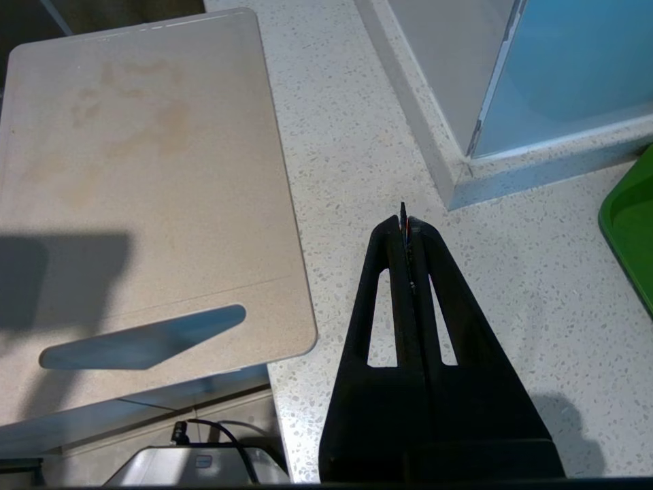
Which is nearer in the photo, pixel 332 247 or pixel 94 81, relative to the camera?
pixel 332 247

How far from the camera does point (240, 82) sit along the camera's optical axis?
43.0 cm

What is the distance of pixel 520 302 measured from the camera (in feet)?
1.04

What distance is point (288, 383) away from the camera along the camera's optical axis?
1.006 ft

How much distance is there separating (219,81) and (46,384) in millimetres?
294

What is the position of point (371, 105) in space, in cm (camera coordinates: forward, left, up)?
(41.0, -4.3, 13.2)

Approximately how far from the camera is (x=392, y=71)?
0.40 metres

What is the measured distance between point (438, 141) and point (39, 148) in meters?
0.35

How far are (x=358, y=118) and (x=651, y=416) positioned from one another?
13.00 inches

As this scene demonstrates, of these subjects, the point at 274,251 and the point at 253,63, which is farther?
the point at 253,63

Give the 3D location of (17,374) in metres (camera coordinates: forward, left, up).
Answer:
(0.321, 0.215, -0.091)

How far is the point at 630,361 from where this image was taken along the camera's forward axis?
0.29m

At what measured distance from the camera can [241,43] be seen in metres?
0.46

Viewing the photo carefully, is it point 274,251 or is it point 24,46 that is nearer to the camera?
point 274,251

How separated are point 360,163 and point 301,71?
0.13 meters

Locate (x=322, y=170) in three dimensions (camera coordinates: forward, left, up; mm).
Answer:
(381, 2, 65)

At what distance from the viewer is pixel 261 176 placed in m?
0.38

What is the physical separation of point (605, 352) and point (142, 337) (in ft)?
1.11

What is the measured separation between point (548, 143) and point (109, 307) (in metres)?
0.36

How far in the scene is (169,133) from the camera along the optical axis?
1.329ft

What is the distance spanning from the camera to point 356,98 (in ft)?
1.36
